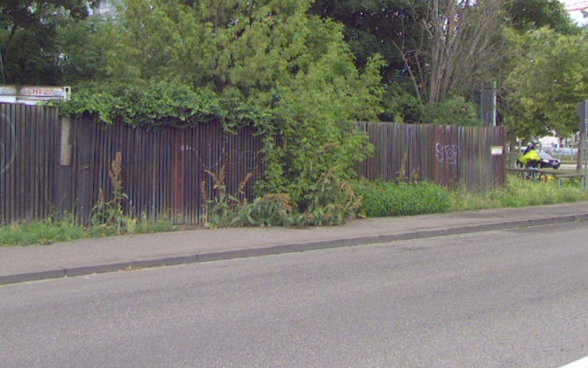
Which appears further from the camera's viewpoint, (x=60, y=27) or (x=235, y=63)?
(x=60, y=27)

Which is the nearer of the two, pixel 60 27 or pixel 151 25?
pixel 151 25

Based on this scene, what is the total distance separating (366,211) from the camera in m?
14.9

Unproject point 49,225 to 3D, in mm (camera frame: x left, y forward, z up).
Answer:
(3716, 9901, -626)

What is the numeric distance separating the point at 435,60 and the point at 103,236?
1233cm

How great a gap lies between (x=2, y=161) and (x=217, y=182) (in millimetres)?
4205

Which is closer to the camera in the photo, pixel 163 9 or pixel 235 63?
pixel 235 63

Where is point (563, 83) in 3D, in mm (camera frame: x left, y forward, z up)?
(-13706, 37400, 5073)

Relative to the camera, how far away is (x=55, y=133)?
10.3 m

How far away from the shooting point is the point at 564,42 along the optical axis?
37.0m

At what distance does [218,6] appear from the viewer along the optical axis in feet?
53.3

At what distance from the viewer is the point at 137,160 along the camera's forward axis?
11531 mm

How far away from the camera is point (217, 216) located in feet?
40.0

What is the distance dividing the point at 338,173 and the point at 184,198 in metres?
3.23

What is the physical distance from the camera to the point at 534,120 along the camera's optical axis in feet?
143

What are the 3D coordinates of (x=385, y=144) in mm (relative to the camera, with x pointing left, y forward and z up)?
(-2097, 16546, 900)

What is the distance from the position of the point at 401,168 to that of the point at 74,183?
8.79 m

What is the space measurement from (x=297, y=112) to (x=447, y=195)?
5019mm

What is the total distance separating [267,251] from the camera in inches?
393

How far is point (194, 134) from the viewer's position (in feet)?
40.7

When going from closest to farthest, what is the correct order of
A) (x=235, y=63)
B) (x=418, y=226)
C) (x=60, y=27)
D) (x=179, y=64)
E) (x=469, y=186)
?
(x=418, y=226), (x=235, y=63), (x=179, y=64), (x=469, y=186), (x=60, y=27)

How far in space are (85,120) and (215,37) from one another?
4.93 metres

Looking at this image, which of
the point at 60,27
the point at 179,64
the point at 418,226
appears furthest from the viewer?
the point at 60,27
